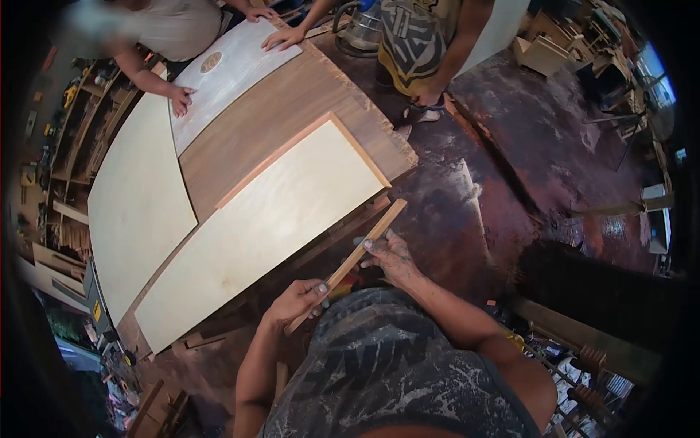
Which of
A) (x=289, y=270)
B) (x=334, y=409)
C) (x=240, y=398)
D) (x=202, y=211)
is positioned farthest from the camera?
(x=289, y=270)

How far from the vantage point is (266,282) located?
3.866 feet

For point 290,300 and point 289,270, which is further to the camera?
point 289,270

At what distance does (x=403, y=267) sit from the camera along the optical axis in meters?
0.40

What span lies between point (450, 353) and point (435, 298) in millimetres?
170

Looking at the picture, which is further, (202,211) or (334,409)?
(202,211)

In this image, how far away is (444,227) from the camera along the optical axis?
4.212ft

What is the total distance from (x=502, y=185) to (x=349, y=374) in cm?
153.5

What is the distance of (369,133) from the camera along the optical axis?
0.52 m

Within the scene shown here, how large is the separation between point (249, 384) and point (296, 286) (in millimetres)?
232

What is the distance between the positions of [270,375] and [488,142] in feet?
5.78

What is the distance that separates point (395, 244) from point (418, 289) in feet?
0.33

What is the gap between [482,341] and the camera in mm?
301

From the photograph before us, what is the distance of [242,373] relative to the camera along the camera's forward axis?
1.052 ft

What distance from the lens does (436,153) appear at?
4.424ft

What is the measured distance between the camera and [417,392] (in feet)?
0.57

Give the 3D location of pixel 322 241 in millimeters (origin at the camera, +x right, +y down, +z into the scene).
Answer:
(-149, 141, 1190)

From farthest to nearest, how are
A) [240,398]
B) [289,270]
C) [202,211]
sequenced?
[289,270], [202,211], [240,398]

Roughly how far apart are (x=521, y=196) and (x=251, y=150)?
1.62 m

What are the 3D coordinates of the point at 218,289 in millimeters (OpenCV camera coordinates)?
(-373, 212, 532)

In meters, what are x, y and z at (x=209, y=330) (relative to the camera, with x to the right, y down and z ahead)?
(-0.900, 0.743, 1.089)

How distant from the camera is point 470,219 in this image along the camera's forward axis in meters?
1.29
